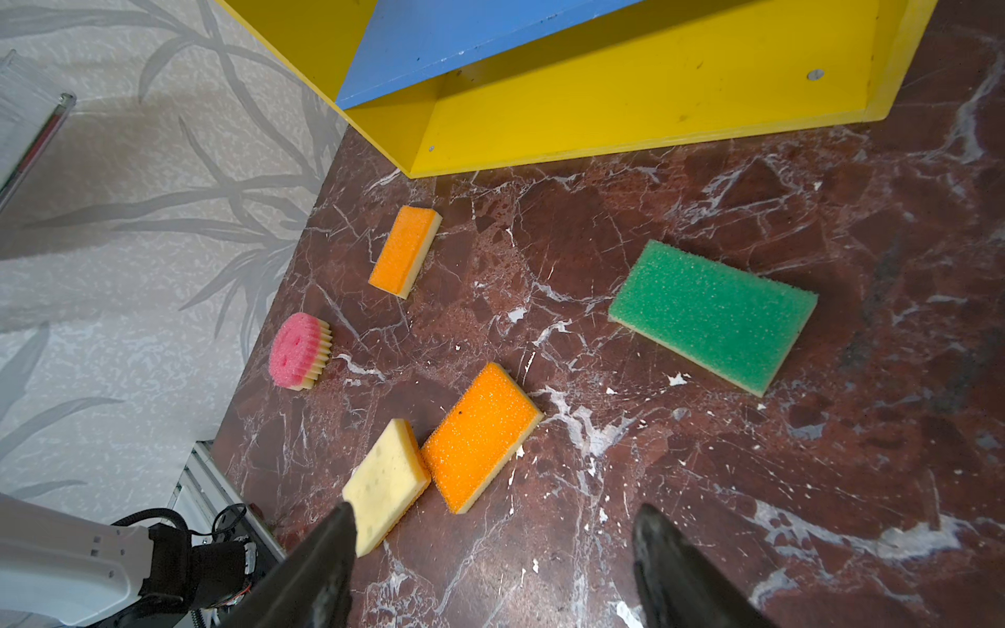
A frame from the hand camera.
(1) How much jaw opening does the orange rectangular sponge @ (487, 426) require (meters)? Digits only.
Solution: 0.072
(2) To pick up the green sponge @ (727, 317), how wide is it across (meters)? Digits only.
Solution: 0.068
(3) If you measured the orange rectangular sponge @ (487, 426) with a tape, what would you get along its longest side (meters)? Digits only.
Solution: 0.116
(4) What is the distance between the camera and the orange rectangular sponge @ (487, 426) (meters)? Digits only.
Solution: 0.323
